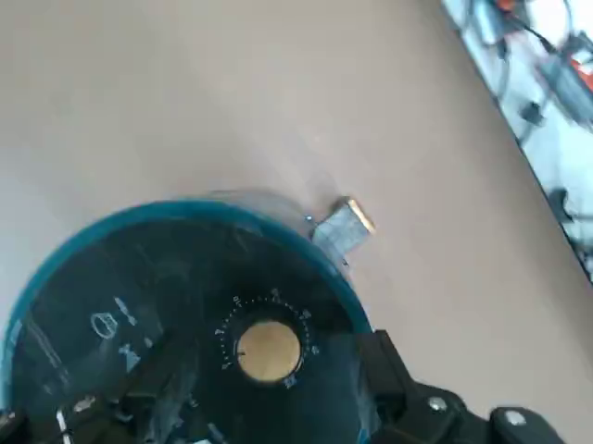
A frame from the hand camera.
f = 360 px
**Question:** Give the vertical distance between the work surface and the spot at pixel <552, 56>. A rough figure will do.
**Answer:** 0.00 meters.

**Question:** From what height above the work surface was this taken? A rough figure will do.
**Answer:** 0.45 meters.

